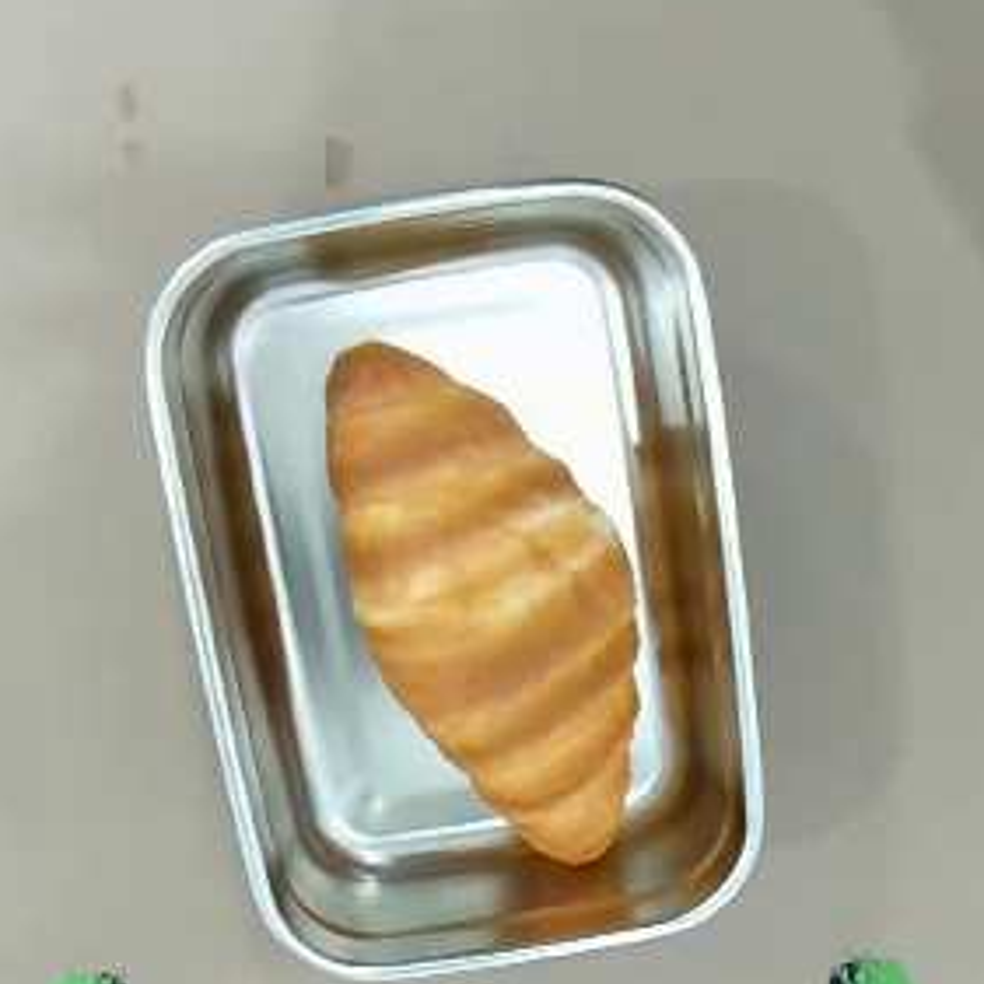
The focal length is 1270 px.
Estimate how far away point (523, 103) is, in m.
0.309
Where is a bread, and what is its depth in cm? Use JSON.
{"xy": [488, 572], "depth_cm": 29.7}
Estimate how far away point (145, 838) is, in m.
0.360
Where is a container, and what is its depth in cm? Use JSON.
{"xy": [544, 292], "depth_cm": 32.0}
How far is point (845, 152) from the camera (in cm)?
31.3
